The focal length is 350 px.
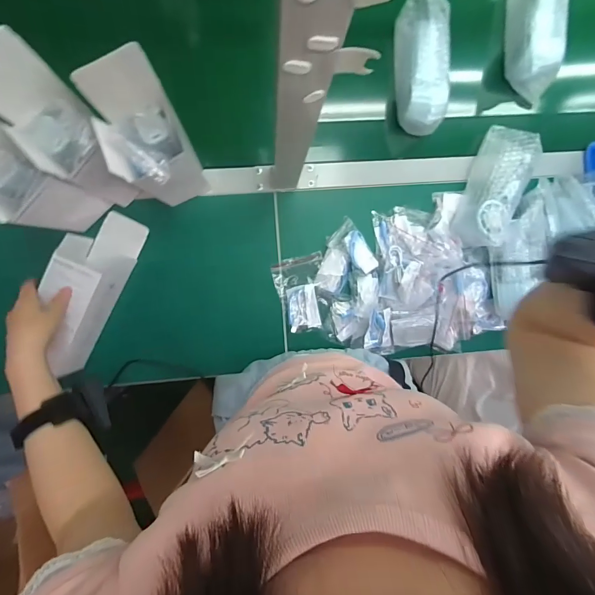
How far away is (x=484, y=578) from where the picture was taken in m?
0.158

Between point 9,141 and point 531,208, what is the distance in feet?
2.244

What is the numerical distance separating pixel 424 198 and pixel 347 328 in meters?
0.258

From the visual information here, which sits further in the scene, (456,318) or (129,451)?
(129,451)

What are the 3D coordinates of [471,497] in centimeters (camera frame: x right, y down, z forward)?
(8.7, 10.0, 17.9)

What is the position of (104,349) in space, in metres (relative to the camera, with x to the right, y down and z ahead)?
(-0.311, 0.084, 0.577)

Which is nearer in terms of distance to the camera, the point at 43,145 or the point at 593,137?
the point at 43,145

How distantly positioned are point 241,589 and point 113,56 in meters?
0.418

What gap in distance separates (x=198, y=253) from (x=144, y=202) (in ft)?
0.418

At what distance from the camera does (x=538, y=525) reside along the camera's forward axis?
15.9 cm

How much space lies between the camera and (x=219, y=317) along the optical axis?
0.691 m

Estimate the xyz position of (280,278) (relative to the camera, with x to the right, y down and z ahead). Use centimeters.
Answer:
(-2.8, -3.1, 58.7)

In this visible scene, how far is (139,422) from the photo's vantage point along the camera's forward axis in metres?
1.533

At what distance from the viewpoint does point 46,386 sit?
420 mm

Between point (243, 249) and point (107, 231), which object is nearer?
point (107, 231)

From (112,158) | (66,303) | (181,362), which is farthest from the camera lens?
(181,362)

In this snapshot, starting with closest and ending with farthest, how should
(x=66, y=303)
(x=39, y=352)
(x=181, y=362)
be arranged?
(x=39, y=352)
(x=66, y=303)
(x=181, y=362)

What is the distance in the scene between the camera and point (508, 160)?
1.788 ft

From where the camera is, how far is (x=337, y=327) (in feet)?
1.949

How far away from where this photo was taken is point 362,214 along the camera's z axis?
641 mm

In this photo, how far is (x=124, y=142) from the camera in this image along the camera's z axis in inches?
15.55

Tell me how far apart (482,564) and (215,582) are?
120 millimetres

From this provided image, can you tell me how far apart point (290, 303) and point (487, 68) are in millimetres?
554
